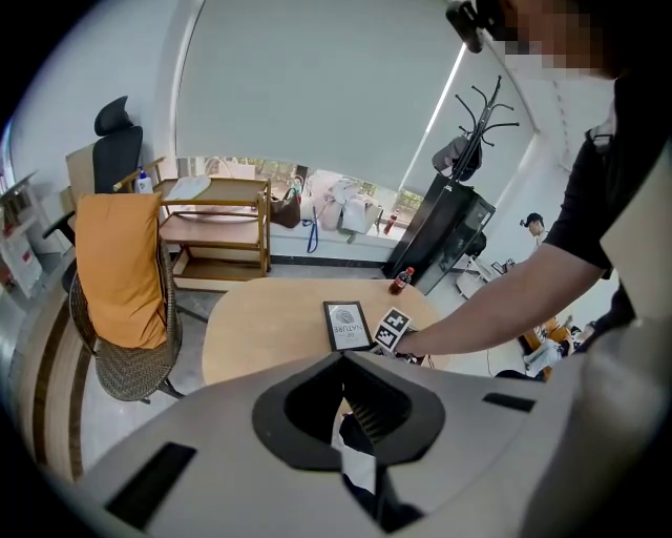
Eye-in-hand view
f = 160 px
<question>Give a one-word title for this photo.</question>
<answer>Reaching</answer>
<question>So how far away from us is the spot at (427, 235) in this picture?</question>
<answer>40.7 inches</answer>
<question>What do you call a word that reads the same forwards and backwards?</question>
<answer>A palindrome</answer>
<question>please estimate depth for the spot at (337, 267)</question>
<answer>58.3 inches</answer>
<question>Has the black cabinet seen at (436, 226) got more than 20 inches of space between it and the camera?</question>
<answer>yes</answer>
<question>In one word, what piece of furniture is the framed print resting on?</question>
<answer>Table</answer>
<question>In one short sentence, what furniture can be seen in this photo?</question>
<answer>There is a table, a wicker chair, a black office chair, a wooden cart, a coat rack and a black cabinet.</answer>
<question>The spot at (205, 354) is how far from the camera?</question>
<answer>13.5 inches</answer>
